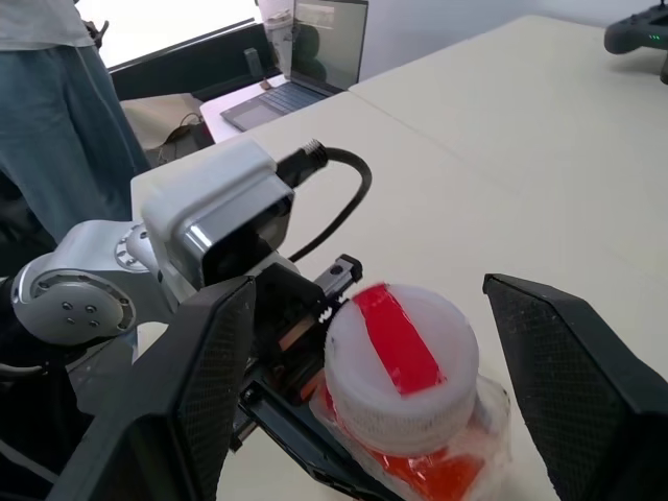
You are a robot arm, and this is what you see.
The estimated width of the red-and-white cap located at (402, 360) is 0.039 meters.
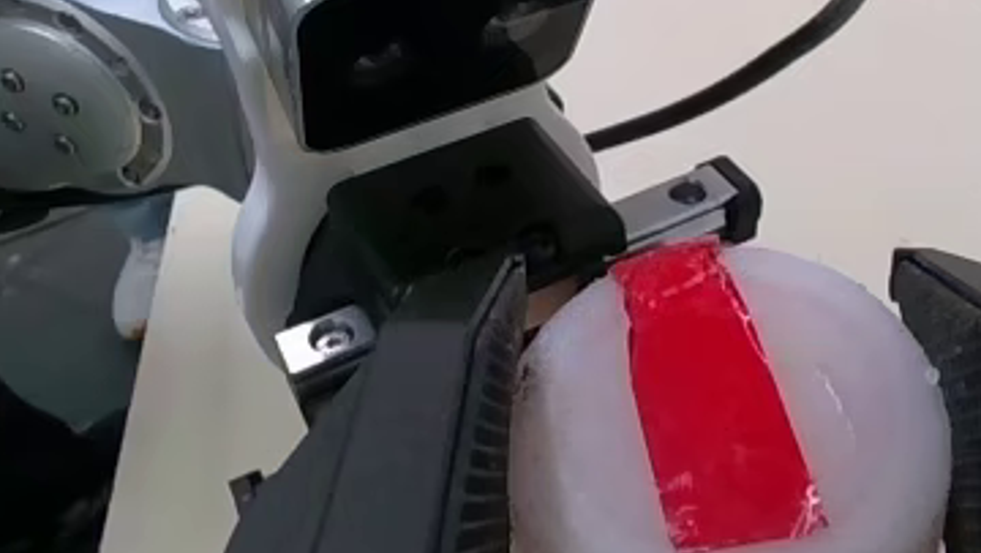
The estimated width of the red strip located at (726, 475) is 0.012 meters.
